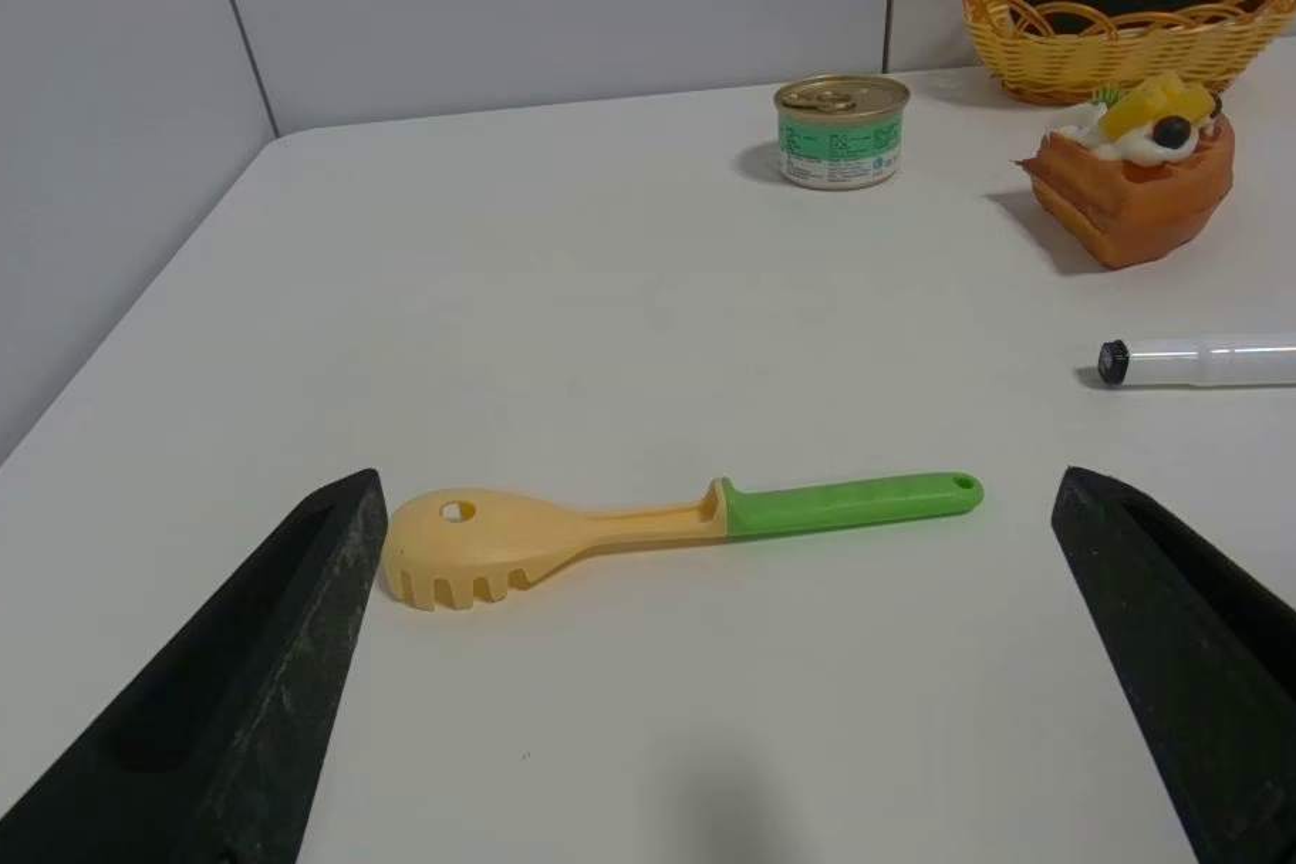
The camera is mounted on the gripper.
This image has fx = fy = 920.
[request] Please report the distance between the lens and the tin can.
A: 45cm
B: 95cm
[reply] A
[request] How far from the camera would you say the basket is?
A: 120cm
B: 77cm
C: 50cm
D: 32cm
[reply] C
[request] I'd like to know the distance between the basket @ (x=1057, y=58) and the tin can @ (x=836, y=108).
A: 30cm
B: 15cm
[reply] B
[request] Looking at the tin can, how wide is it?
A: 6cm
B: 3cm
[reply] A
